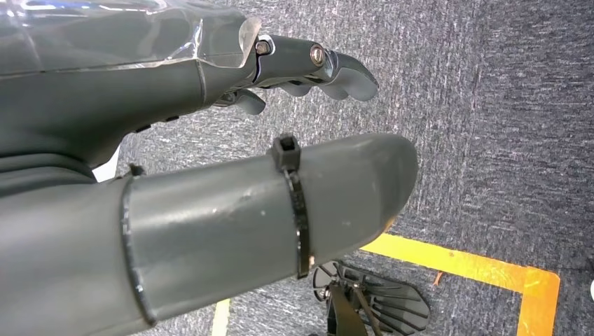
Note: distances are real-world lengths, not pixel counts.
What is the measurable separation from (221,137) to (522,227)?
0.74 m

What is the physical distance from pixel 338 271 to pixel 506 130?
429mm

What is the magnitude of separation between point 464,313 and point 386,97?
451 mm

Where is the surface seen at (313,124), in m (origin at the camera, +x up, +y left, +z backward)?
(0.114, -0.036, -0.738)

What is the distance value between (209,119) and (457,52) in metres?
0.67

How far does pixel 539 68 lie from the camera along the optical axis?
20.69 inches

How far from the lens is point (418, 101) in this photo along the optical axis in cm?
62.0

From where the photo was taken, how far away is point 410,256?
0.61m

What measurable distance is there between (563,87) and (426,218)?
321mm

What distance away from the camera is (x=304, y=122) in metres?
0.75

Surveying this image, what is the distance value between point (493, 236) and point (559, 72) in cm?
30.5

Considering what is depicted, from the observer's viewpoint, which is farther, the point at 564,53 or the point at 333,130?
the point at 333,130

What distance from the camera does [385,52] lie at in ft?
2.17

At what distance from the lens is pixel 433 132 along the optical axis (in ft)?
1.97

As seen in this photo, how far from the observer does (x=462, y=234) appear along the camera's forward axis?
565 mm

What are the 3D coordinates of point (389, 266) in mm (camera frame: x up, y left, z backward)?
(-198, -189, -624)

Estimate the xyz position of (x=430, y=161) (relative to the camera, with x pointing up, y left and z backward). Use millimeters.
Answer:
(19, -263, -602)

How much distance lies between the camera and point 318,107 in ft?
2.40

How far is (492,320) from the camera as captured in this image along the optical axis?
53.3 centimetres
